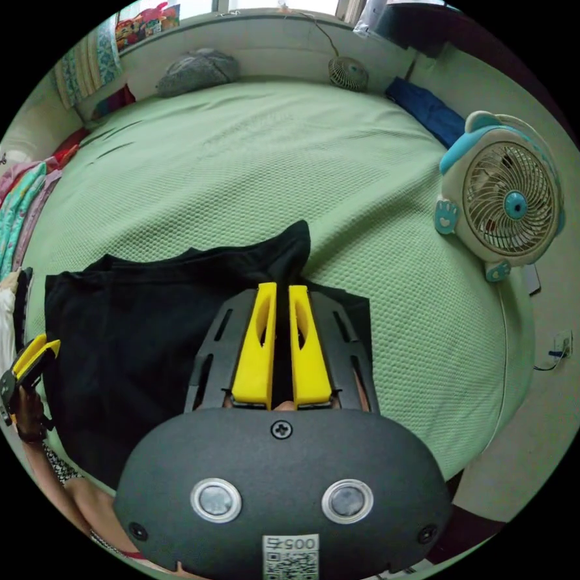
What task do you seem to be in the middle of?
It looks like a black garment is being folded or arranged on a bed.
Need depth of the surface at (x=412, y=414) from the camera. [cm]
roughly 15.7 cm
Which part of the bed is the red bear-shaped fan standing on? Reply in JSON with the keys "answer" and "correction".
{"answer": "the right side", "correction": "The fan is white and light blue, not red."}
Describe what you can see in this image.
A gripper with yellow fingers is held over a piece of black fabric on a bed with a pale green cover, with fans, clothes and a grey cushion-like item around the edges.
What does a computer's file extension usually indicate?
The file's type or format
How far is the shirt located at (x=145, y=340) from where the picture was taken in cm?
roughly 15.4 cm
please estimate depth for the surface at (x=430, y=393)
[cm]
roughly 16.5 cm
